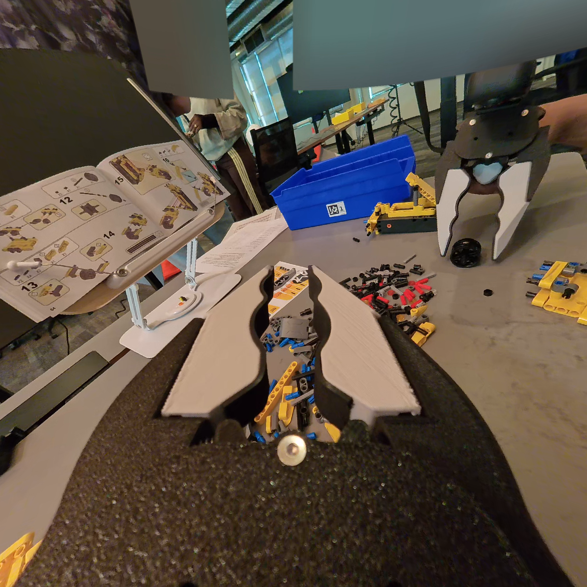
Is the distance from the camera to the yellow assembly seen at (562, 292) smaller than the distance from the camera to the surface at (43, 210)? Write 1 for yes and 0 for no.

1

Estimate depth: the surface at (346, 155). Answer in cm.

Approximately 64.6 centimeters.

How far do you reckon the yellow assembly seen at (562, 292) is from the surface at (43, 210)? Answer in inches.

Approximately 20.9 inches.

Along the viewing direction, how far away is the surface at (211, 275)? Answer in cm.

Approximately 56.8 centimeters.

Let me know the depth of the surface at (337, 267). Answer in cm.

Approximately 41.1 centimeters.

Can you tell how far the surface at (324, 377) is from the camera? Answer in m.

Approximately 0.072 meters.

